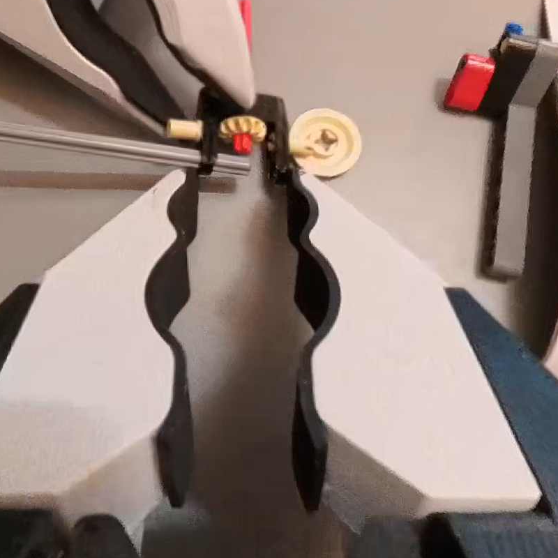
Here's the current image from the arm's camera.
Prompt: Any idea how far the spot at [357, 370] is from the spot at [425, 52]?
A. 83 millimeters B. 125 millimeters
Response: B. 125 millimeters

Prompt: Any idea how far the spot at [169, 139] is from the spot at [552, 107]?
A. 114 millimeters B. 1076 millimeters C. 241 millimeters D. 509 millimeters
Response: A. 114 millimeters

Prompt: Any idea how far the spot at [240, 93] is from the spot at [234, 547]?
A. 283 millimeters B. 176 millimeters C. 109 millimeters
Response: C. 109 millimeters

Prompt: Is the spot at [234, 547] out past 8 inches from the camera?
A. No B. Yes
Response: A. No

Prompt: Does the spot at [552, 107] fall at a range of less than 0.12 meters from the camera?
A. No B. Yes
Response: A. No

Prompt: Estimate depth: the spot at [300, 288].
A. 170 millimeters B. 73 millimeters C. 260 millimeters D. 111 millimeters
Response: D. 111 millimeters

